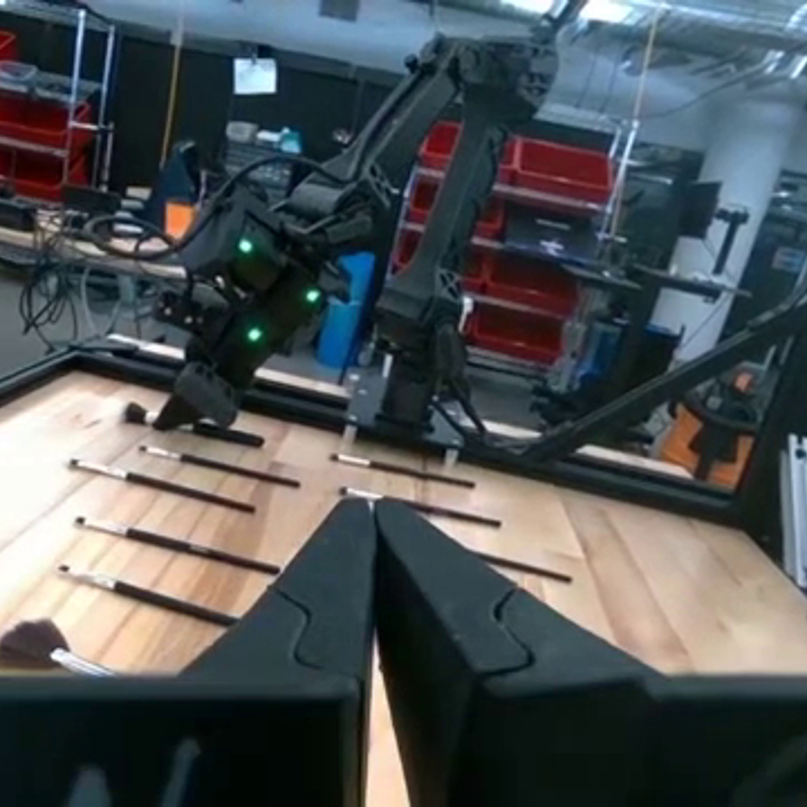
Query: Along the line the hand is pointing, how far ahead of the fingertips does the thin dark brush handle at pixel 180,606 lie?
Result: ~25.5 centimetres
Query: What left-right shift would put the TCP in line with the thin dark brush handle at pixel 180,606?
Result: Left by 8.4 centimetres
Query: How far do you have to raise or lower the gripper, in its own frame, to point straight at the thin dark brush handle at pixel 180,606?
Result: Down by 19.2 centimetres
